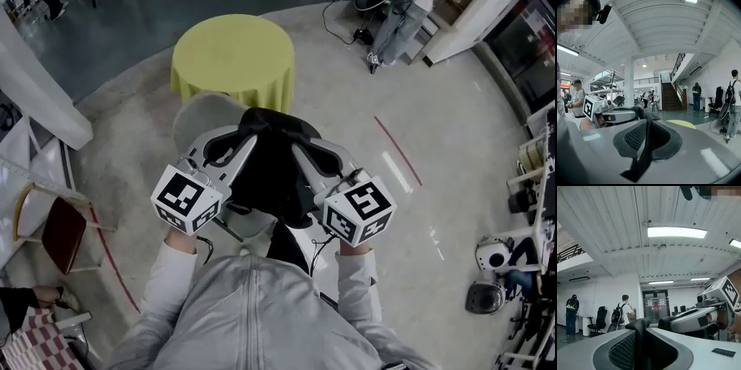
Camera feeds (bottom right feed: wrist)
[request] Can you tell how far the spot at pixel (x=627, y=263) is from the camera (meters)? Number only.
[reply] 2.780
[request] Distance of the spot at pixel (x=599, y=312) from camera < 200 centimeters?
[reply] No
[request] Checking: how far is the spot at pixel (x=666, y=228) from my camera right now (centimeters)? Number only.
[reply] 125.7
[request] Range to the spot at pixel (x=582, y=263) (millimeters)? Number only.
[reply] 1965
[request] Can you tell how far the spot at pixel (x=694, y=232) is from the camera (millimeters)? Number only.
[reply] 1329
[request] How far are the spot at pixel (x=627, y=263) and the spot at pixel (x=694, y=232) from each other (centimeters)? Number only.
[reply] 222.7
